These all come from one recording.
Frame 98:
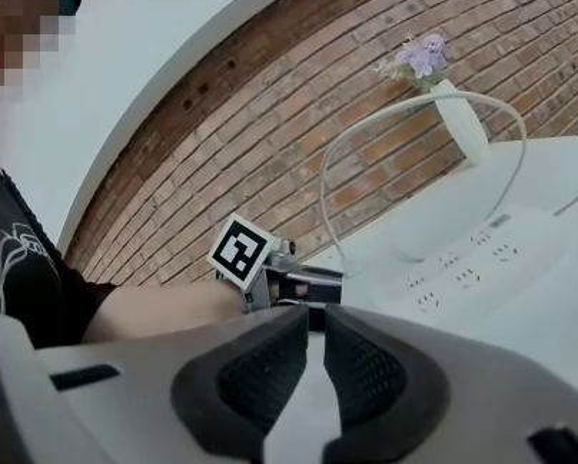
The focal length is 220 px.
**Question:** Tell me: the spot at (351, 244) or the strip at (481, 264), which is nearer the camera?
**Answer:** the strip at (481, 264)

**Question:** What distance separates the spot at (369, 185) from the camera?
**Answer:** ~55.0 cm

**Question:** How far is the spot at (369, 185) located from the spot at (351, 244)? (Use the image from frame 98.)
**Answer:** ~16.8 cm

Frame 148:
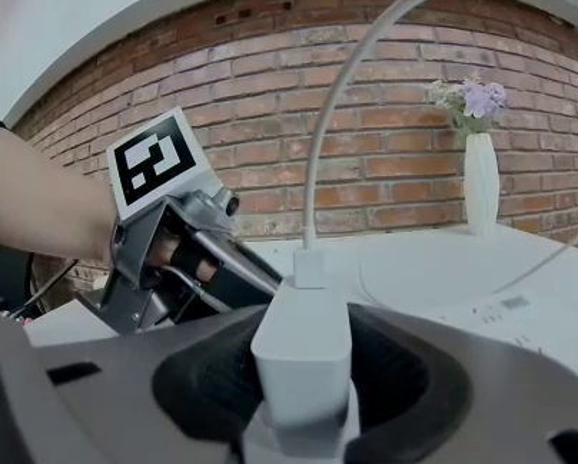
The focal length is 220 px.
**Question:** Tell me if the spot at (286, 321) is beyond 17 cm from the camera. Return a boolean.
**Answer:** false

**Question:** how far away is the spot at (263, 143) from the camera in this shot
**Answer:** ~50.0 cm

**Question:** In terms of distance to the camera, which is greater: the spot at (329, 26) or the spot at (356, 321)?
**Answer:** the spot at (329, 26)

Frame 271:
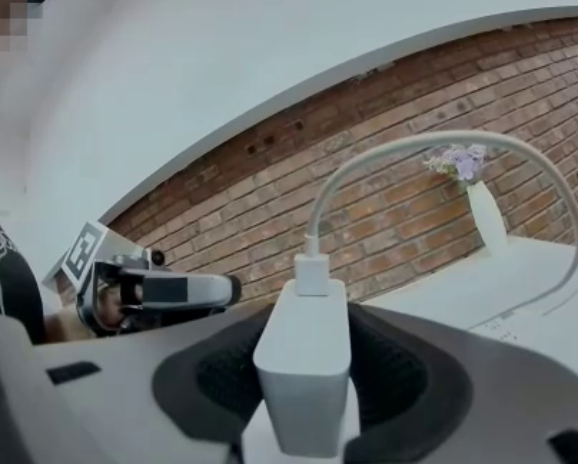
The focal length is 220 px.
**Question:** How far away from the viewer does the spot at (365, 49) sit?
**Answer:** ~46.7 cm

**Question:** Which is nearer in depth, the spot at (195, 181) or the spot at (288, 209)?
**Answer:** the spot at (288, 209)

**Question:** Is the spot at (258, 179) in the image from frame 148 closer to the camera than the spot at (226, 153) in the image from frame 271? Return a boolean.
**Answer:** true

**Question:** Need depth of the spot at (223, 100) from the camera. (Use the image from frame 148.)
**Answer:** ~49.5 cm

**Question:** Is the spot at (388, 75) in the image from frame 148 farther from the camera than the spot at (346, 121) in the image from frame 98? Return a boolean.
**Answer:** false

